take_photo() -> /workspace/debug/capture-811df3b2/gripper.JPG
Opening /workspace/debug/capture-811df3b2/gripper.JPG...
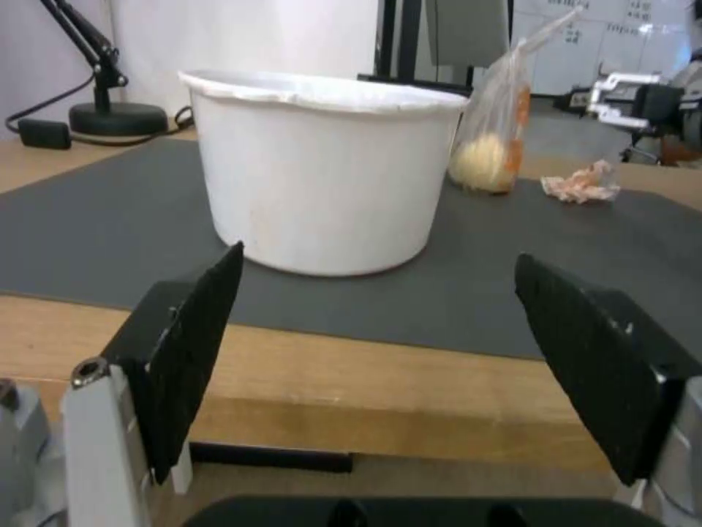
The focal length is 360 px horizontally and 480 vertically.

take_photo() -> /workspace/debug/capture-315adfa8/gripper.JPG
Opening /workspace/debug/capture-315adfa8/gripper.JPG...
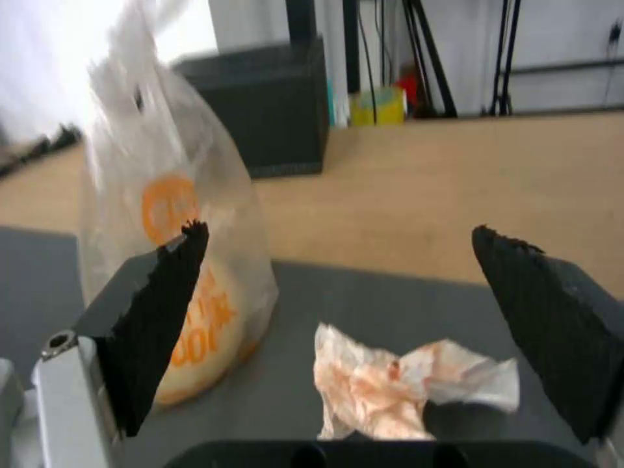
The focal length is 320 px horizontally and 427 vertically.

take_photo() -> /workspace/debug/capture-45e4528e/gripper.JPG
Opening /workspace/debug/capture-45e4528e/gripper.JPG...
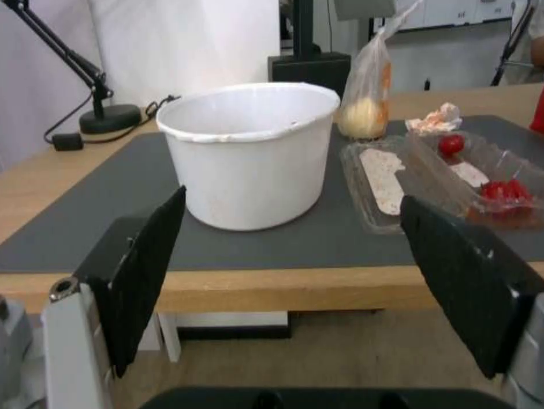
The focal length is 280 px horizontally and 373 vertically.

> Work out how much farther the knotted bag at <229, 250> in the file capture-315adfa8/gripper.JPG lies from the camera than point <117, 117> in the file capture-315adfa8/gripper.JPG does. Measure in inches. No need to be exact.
Roughly 2 inches
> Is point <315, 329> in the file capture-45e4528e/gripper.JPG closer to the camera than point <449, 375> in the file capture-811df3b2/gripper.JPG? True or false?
False
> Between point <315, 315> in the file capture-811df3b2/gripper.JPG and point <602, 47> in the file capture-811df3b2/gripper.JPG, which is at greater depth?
Point <602, 47> in the file capture-811df3b2/gripper.JPG
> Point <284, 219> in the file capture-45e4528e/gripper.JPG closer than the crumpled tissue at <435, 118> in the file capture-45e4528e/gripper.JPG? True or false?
True
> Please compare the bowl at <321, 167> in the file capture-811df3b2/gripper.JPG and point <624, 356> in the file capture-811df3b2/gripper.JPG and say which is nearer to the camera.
Point <624, 356> in the file capture-811df3b2/gripper.JPG
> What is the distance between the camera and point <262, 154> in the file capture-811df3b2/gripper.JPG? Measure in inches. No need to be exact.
Roughly 8 inches
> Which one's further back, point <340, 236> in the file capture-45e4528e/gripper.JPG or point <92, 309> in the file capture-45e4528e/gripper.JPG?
Point <340, 236> in the file capture-45e4528e/gripper.JPG
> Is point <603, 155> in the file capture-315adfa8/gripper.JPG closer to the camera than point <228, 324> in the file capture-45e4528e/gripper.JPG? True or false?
True
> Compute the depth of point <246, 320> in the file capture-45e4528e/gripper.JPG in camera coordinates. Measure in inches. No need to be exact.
Roughly 49 inches
